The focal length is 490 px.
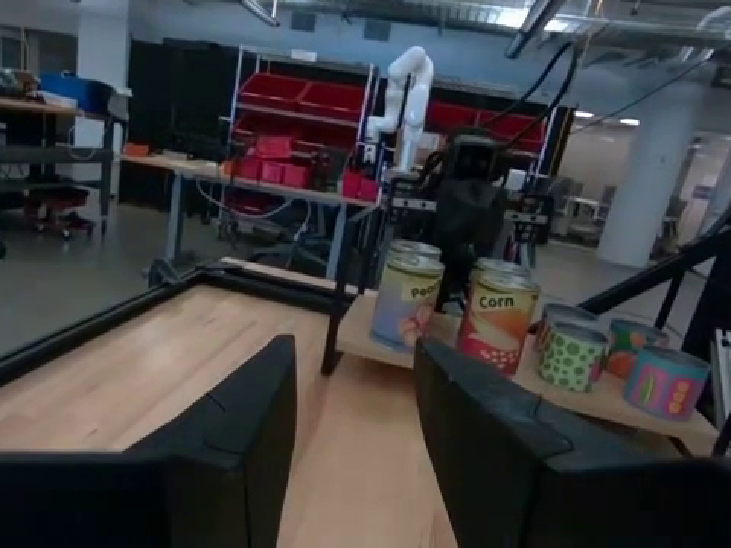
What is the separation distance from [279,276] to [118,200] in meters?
5.226

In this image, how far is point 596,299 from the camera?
72.5cm

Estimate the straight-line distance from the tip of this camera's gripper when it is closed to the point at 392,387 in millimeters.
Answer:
482

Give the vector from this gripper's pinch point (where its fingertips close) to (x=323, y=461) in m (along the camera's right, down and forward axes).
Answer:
(-0.036, 0.141, 0.308)

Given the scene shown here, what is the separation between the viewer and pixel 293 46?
197.78 inches

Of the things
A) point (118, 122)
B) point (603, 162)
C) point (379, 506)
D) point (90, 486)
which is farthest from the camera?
point (603, 162)

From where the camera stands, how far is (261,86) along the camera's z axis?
425.9 centimetres

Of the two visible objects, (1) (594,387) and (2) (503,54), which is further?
(2) (503,54)

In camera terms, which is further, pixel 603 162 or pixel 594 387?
pixel 603 162

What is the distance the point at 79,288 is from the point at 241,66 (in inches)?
99.40

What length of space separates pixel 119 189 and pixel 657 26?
219.83 inches

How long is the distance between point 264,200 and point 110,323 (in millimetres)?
3395

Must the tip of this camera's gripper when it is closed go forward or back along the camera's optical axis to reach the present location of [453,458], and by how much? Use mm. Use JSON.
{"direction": "back", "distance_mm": 23}

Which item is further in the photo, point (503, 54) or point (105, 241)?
point (503, 54)

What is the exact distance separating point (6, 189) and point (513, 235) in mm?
4046

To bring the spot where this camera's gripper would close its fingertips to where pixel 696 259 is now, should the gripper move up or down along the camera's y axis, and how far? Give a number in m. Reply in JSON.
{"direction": "up", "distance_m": 0.039}

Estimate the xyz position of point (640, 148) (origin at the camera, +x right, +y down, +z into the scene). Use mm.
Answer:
(2609, -1200, 4948)

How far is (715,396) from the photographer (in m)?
0.676

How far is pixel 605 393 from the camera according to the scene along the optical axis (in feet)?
1.860

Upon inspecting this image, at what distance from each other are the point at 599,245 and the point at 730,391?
191.88 inches

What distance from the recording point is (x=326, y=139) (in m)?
4.222

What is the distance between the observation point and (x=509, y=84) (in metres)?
5.266

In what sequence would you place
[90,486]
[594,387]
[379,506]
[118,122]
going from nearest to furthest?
[90,486]
[379,506]
[594,387]
[118,122]

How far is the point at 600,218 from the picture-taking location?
507.8 centimetres

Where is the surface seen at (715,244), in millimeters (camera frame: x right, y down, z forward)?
(457, -39, 688)

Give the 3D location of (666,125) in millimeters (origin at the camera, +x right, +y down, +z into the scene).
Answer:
(2823, -1402, 4912)

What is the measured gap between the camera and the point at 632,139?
495.3 centimetres
